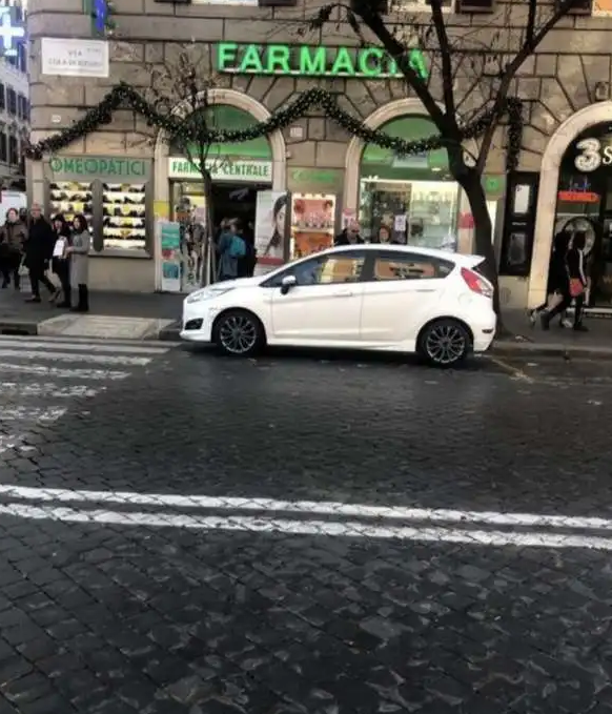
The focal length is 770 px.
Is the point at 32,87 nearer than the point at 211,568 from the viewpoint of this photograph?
No

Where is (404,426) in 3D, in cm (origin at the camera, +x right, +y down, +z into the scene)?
(88, 62, 692)

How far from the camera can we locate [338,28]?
1622cm

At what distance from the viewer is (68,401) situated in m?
7.33

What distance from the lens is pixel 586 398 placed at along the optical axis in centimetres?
869

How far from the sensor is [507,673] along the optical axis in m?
3.09

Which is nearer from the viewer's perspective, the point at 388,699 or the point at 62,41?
the point at 388,699

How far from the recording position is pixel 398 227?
17005 mm

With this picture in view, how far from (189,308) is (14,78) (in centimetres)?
5639

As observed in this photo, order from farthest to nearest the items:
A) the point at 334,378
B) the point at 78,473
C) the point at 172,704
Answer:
the point at 334,378
the point at 78,473
the point at 172,704

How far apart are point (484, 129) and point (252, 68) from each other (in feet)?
16.6

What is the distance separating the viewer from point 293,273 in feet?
34.0

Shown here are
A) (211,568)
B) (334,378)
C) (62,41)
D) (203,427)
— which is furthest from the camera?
(62,41)

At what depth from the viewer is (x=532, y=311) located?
14.3m

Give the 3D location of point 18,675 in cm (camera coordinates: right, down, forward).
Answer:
(-110, 122, 292)

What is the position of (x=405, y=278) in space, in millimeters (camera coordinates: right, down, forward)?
(1330, -1058, 10318)

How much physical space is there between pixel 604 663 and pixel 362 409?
4443 millimetres

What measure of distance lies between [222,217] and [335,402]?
1052 centimetres

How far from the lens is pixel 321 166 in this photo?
656 inches

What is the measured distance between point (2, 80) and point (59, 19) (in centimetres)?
4521

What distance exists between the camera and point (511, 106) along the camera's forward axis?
52.7ft

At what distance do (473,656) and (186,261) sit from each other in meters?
14.7

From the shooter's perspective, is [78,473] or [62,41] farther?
[62,41]
